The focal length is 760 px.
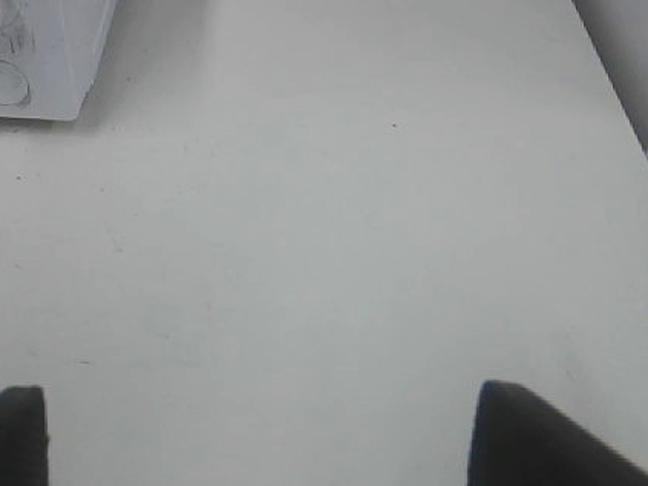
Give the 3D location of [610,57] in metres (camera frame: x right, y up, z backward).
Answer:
(0.243, 0.158, -0.681)

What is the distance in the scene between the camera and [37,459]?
0.359 feet

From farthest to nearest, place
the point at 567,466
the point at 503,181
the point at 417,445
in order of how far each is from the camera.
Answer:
the point at 503,181 > the point at 417,445 > the point at 567,466

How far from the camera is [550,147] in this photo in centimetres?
56.5

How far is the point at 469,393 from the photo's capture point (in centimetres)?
41.3

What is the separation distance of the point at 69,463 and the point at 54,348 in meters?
0.069

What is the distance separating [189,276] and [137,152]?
0.118 metres

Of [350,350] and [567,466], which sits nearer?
[567,466]

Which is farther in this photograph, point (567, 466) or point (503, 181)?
point (503, 181)

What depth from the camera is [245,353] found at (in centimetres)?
41.4

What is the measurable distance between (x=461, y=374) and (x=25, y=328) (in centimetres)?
23.9

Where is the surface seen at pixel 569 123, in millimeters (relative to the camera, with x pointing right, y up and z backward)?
(180, 89, -587)

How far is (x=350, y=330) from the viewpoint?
43.2cm

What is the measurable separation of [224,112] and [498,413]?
0.469 metres

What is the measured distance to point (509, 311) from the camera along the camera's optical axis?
455 mm

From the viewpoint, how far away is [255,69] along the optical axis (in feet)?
1.947

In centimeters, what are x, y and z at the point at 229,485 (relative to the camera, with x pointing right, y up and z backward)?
(-4.5, -11.5, -36.2)

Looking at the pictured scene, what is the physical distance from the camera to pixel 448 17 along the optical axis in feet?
2.206

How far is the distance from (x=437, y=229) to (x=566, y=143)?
0.140 metres

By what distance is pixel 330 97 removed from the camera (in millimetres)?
579

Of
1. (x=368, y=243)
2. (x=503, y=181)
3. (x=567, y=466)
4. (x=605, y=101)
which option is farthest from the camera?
(x=605, y=101)

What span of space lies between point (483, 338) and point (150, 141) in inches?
10.13

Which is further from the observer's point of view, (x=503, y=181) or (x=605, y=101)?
(x=605, y=101)
